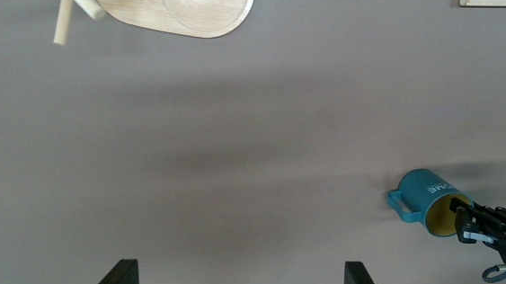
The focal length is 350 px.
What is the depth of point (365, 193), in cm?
60.7
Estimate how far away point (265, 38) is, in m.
0.505
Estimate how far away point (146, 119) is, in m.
0.521
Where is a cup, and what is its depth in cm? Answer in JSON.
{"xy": [429, 202], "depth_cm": 52.6}
